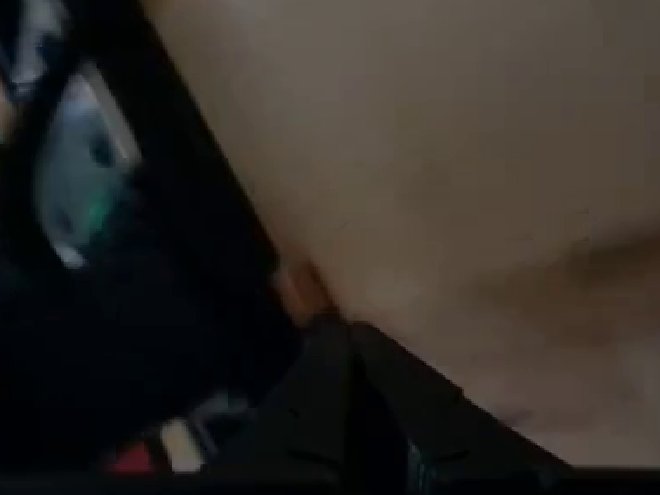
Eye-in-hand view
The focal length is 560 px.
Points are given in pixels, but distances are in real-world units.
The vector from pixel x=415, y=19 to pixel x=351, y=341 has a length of 5.2 cm.
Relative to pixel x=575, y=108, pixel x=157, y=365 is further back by 4.1 cm.
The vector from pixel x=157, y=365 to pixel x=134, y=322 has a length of 1.1 cm.
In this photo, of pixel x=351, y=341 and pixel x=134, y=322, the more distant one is pixel x=134, y=322.
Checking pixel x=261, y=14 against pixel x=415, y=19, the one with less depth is pixel x=415, y=19.
